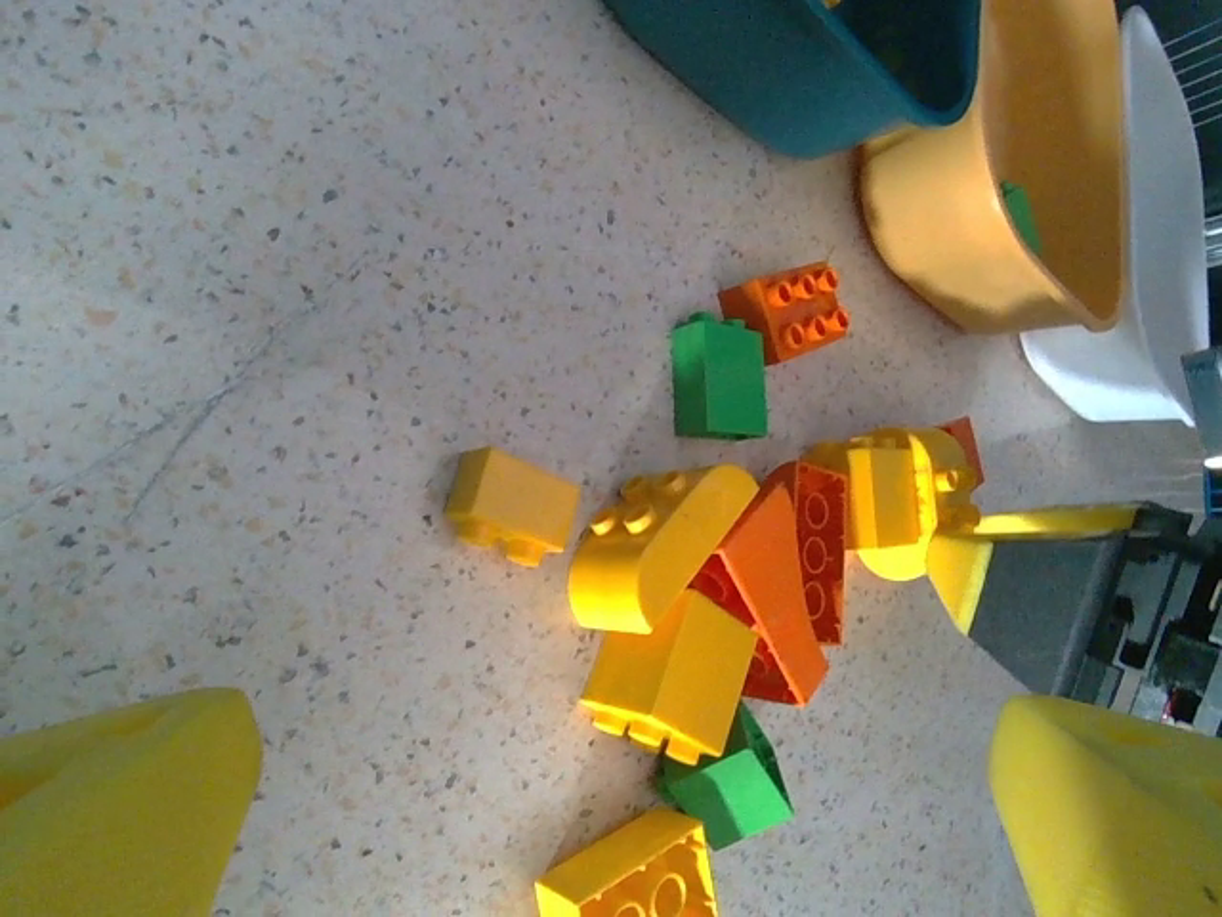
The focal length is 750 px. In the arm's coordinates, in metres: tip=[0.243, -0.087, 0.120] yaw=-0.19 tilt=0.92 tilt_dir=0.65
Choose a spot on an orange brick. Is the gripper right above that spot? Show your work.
Orange brick: at (791, 306)
Where the gripper would land: (319, 658)
Error right in the image ≈ 0.156 m
Error up in the image ≈ 0.119 m
Image right, in the arm's axes = (cos(yaw), sin(yaw)) = (cos(-0.19), sin(-0.19)) = (0.982, -0.189)
Image up, in the arm's axes = (-sin(yaw), cos(yaw)) = (0.189, 0.982)
Move = error right · image right + error up · image up = 0.156 · (0.982, -0.189) + 0.119 · (0.189, 0.982) = (0.176, 0.087) m
Target = tip + move = (0.243, -0.087) + (0.176, 0.087) = (0.419, 0.000) m
Distance to move = √(0.176² + 0.087²) = 0.196 m
Lined up (within 0.02 m)? 0.196 ≥ 0.02, so no
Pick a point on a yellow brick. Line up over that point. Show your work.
Yellow brick: at (506, 501)
Where the gripper would land: (319, 658)
Error right in the image ≈ 0.040 m
Error up in the image ≈ 0.039 m
Image right, in the arm's axes = (cos(yaw), sin(yaw)) = (cos(-0.19), sin(-0.19)) = (0.982, -0.189)
Image up, in the arm's axes = (-sin(yaw), cos(yaw)) = (0.189, 0.982)
Move = error right · image right + error up · image up = 0.040 · (0.982, -0.189) + 0.039 · (0.189, 0.982) = (0.047, 0.031) m
Target = tip + move = (0.243, -0.087) + (0.047, 0.031) = (0.290, -0.056) m
Distance to move = √(0.047² + 0.031²) = 0.056 m
Already lined up (within 0.02 m)? 0.056 ≥ 0.02, so no
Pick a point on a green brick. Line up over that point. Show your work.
Green brick: at (718, 354)
Where the gripper would land: (319, 658)
Error right in the image ≈ 0.121 m
Error up in the image ≈ 0.095 m
Image right, in the arm's axes = (cos(yaw), sin(yaw)) = (cos(-0.19), sin(-0.19)) = (0.982, -0.189)
Image up, in the arm's axes = (-sin(yaw), cos(yaw)) = (0.189, 0.982)
Move = error right · image right + error up · image up = 0.121 · (0.982, -0.189) + 0.095 · (0.189, 0.982) = (0.137, 0.070) m
Target = tip + move = (0.243, -0.087) + (0.137, 0.070) = (0.380, -0.017) m
Distance to move = √(0.137² + 0.070²) = 0.154 m
Already lined up (within 0.02 m)? 0.154 ≥ 0.02, so no
